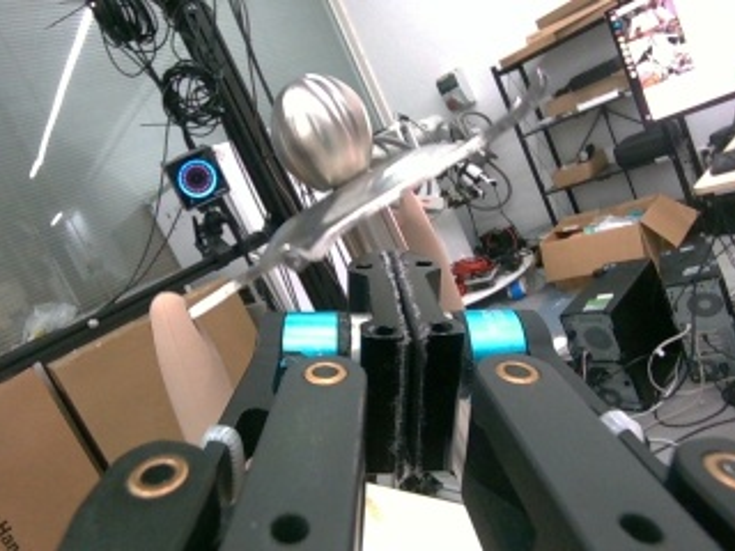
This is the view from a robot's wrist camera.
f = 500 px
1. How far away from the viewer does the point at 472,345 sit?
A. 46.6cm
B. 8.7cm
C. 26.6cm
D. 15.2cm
B. 8.7cm
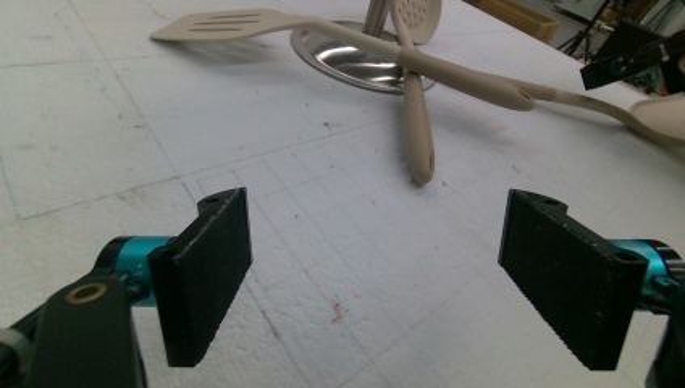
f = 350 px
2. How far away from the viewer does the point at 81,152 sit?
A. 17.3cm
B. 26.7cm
A. 17.3cm
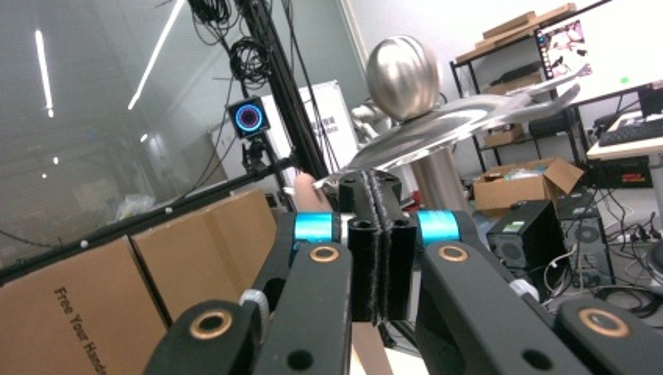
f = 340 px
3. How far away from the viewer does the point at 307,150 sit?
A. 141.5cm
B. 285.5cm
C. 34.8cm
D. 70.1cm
A. 141.5cm
